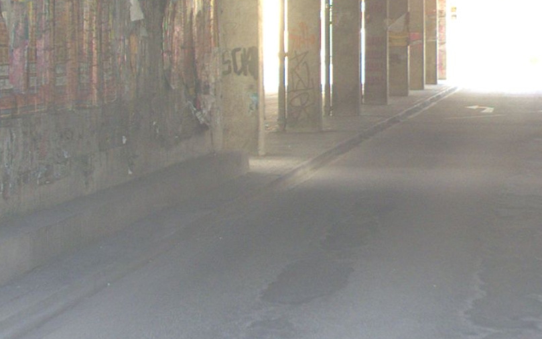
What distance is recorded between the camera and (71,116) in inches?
624

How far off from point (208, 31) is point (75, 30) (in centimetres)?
620

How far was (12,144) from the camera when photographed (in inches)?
560

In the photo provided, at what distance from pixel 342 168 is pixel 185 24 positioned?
6.79 metres

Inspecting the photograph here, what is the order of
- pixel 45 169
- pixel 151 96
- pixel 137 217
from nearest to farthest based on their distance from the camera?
pixel 45 169, pixel 137 217, pixel 151 96

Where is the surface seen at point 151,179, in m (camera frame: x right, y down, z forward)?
(-0.99, 0.08, 19.02)

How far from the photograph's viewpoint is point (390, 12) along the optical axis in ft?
160

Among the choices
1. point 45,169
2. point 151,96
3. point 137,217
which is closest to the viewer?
point 45,169

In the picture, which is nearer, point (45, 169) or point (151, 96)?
point (45, 169)

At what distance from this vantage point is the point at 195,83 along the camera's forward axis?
70.0 ft

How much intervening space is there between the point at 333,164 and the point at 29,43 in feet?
43.3

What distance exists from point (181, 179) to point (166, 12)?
145 cm

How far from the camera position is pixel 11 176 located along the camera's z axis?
14245 mm

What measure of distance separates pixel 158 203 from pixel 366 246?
1734 mm

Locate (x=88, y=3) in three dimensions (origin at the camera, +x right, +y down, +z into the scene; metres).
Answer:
(-1.31, -1.19, 16.55)

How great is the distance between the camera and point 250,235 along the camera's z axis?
724 inches

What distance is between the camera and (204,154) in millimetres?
21875

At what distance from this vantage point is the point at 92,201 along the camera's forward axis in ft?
54.5

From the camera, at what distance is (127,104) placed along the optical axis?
18006 millimetres

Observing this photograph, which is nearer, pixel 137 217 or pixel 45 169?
pixel 45 169

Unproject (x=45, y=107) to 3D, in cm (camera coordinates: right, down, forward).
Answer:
(-147, -41, 1505)

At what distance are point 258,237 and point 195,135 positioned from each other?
358 cm
